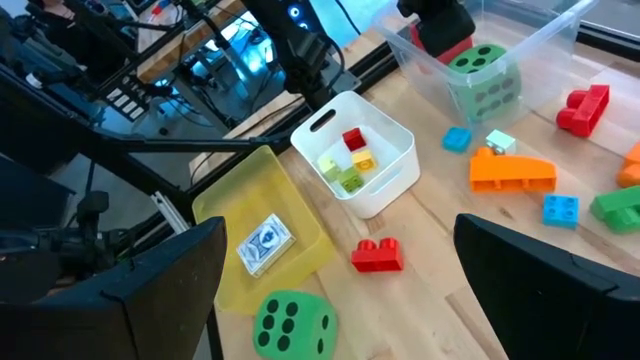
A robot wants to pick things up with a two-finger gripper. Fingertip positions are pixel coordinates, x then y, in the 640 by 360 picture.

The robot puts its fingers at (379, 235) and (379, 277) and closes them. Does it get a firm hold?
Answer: Yes

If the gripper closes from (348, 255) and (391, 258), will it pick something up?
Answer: No

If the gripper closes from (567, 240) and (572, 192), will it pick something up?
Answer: Yes

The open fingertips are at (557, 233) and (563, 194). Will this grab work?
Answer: Yes

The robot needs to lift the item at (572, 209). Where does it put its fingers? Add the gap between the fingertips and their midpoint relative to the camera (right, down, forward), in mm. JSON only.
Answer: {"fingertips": [[542, 239], [576, 189]], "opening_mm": 78, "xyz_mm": [285, 42, 379]}

